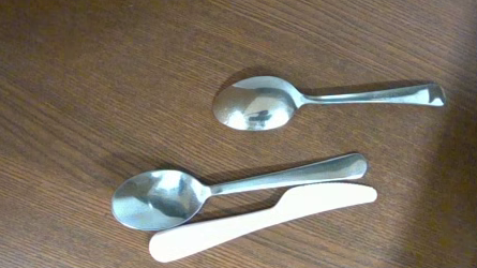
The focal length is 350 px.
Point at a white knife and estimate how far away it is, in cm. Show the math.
Location: (184, 240)
Edges: (149, 249), (362, 185)
Size in pixels = √((362 - 149)² + (249 - 185)²) = 222 px
Actual size ≈ 16.8 cm
Depth = focal length × actual size / size in pixels = 350 × 16.8 / 222 = 26.5 cm
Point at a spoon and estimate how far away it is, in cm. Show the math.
Location: (255, 106)
Edges: (213, 103), (444, 103)
Size in pixels = 444 - 213 = 231 px
Actual size ≈ 19.1 cm
Depth = focal length × actual size / size in pixels = 350 × 19.1 / 231 = 28.9 cm
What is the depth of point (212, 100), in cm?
27.1
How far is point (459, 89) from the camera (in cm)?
29.1
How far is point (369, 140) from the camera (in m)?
0.28
